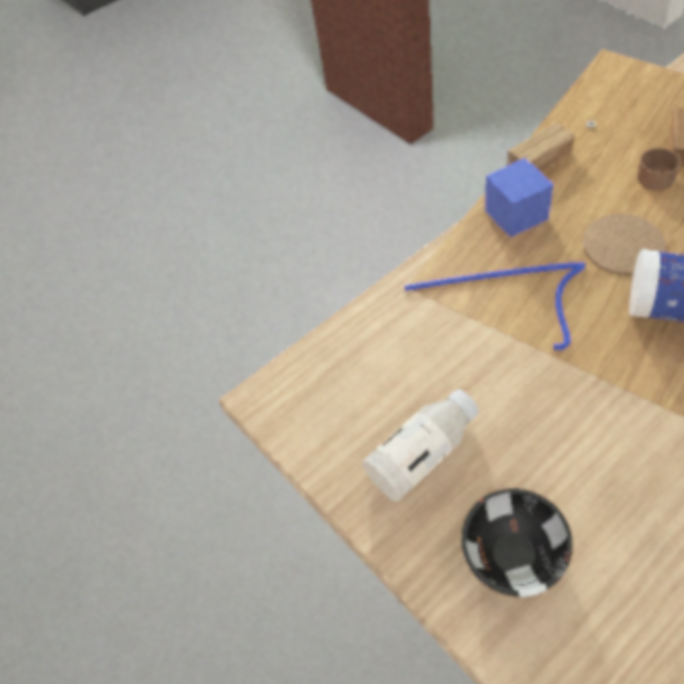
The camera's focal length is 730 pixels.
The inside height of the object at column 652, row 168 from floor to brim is 2.1 cm.
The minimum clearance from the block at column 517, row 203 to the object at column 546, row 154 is 1.6 cm.
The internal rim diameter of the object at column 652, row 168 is 4.2 cm.
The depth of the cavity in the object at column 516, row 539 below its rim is 3.2 cm.
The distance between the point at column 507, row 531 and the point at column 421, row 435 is 10.9 cm.
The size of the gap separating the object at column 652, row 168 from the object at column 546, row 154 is 8.0 cm.
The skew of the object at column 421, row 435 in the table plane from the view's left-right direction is 41 deg.
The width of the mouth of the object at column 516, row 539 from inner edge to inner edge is 8.0 cm.
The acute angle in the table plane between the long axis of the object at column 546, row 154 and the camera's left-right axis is 35 deg.
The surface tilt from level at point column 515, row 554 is 0 deg.
